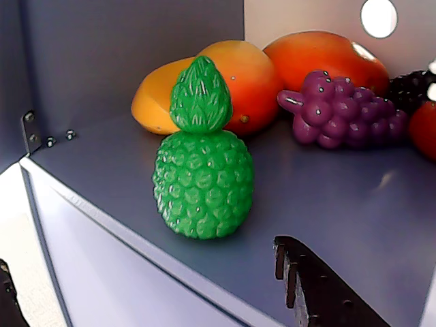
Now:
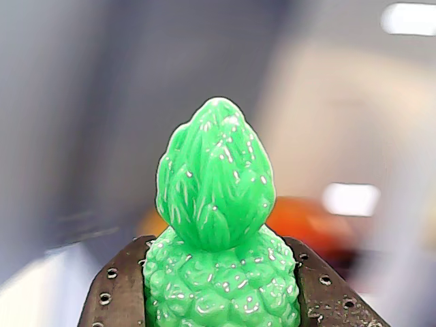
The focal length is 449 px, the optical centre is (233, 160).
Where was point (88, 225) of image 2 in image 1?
[63, 121]
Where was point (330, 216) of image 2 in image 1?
[368, 42]
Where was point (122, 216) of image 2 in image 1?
[106, 102]
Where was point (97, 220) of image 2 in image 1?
[73, 112]
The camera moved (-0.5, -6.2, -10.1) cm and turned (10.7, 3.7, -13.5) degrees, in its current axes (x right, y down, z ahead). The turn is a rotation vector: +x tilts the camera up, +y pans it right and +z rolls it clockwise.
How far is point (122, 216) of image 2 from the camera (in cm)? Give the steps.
Match in image 1: (106, 102)
Lens distortion: small
With the camera's turn undone = (106, 102) rotated by (-10.7, -3.7, 13.5) degrees = (84, 153)
Parallax in y = 153 - 216 = -63 px
Pixels from centre = 153 - 160 = -7 px
Depth = (focal length * move down - pixels from centre * move ahead) / parallax = (449 * (-6.2) - (-7) * (-10.1)) / (-63) = (-2783.8 - 70.7) / (-63) = -2854.5 / (-63) = 45.3 cm
